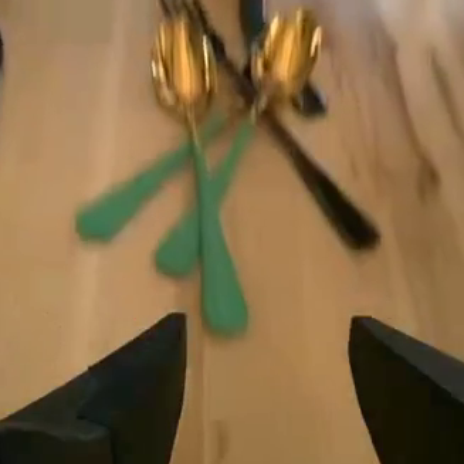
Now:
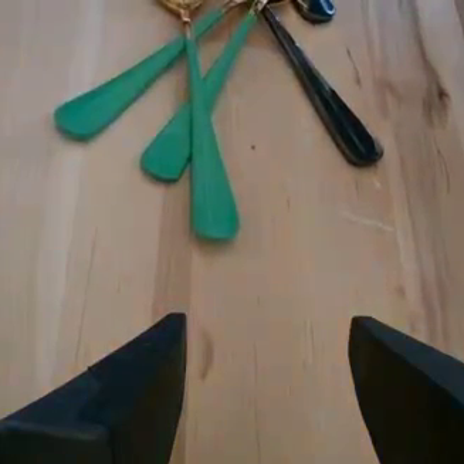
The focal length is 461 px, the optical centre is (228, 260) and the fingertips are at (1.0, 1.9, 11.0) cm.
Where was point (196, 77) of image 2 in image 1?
[203, 177]
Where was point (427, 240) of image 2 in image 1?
[429, 318]
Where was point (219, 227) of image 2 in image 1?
[229, 318]
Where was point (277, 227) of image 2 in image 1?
[284, 314]
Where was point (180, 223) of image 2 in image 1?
[193, 315]
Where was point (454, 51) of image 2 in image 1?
[442, 135]
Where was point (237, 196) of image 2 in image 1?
[245, 286]
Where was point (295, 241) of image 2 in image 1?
[302, 327]
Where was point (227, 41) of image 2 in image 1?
[232, 144]
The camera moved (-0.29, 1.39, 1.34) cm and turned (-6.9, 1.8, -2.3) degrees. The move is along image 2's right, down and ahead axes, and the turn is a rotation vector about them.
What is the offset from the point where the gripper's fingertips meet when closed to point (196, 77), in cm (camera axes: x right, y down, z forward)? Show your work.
Match in image 1: (203, 177)
Lens distortion: small
With the camera's turn undone = (203, 177) rotated by (6.9, -1.8, 2.3) degrees = (192, 117)
Disparity in y = 117 - 77 = 40 px
Pixels from centre = 117 - 260 = -143 px
Depth = (focal length * move down - pixels from centre * move ahead) / disparity = (461 * 1.39 - (-143) * 1.34) / 40 = (640.79 - (-191.62)) / 40 = 832.41 / 40 = 20.8 cm
Right of the camera = (x - centre x) * depth / focal length = (196 - 228) * 20.8 / 461 = -1.4 cm
Down from the camera = (y - centre y) * depth / focal length = (77 - 260) * 20.8 / 461 = -8.3 cm
Offset = (right, down, depth) - fingertips = (-1.4, -8.3, 20.8) - (1.0, 1.9, 11.0) = (-2.4, -10.2, 9.8) cm
Between the fingers? no
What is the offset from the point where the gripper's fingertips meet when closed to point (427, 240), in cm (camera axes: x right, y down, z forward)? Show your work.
Match in image 1: (429, 318)
Lens distortion: small
With the camera's turn undone = (429, 318) rotated by (6.9, -1.8, 2.3) degrees = (409, 269)
Disparity in y = 269 - 240 = 29 px
Pixels from centre = 269 - 260 = 9 px
Depth = (focal length * move down - pixels from centre * move ahead) / disparity = (461 * 1.39 - 9 * 1.34) / 29 = (640.79 - 12.06) / 29 = 628.73 / 29 = 21.7 cm
Right of the camera = (x - centre x) * depth / focal length = (427 - 228) * 21.7 / 461 = 9.4 cm
Down from the camera = (y - centre y) * depth / focal length = (240 - 260) * 21.7 / 461 = -0.9 cm
Offset = (right, down, depth) - fingertips = (9.4, -0.9, 21.7) - (1.0, 1.9, 11.0) = (8.4, -2.8, 10.7) cm
Between the fingers? no
